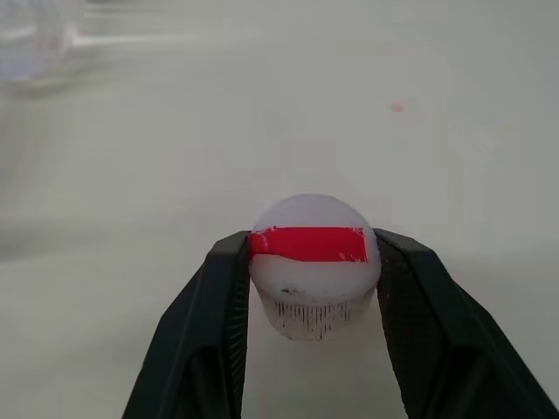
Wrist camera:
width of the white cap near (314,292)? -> 3.2 cm.
